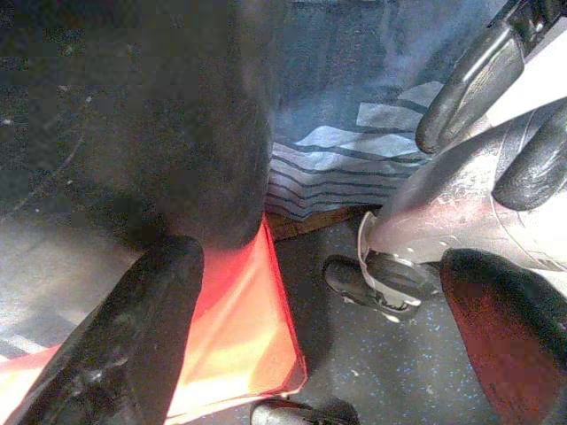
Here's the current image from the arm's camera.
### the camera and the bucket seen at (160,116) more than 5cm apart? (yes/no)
Yes

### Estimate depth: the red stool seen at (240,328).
27.0cm

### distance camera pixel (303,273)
69.1cm

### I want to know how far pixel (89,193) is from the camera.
7.3cm

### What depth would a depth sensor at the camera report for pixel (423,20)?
33.1cm

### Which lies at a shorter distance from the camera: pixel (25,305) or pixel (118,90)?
Pixel (118,90)

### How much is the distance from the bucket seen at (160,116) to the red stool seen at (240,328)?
22.6cm

